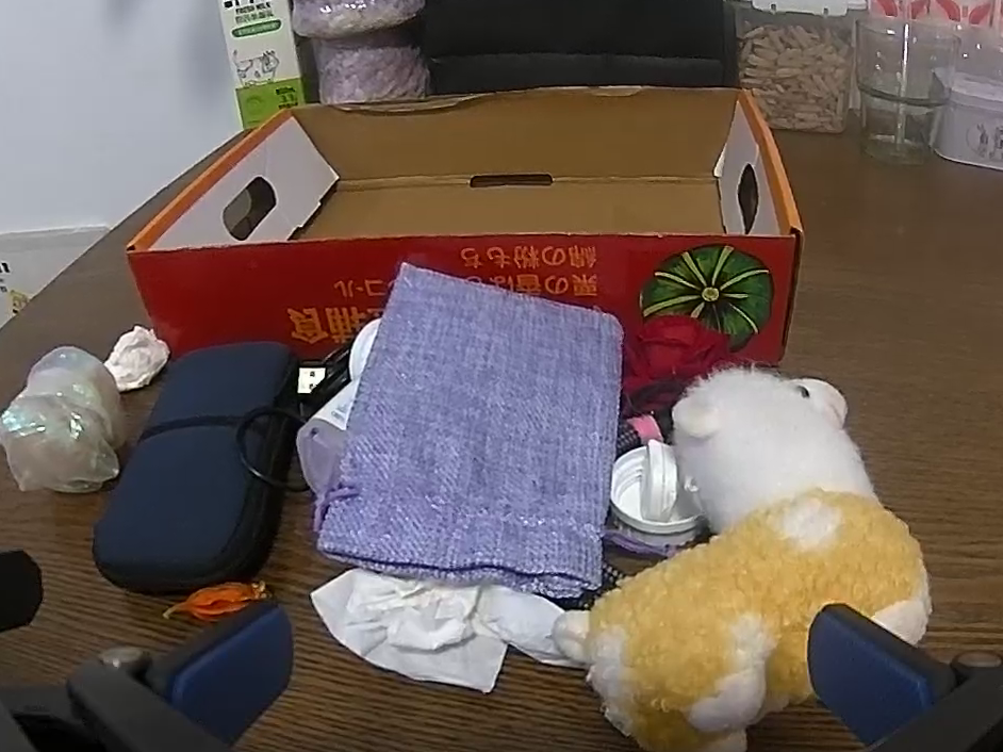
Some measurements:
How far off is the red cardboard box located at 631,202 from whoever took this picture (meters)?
Roughly 0.515 m.
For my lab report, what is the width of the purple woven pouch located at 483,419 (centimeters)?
Looks like 9.3 cm.
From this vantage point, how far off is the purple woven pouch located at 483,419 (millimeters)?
It's 282 mm away.
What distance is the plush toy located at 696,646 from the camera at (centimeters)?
It's about 19.4 cm away.
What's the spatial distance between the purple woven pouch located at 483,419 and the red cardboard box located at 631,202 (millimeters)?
285 mm or so.
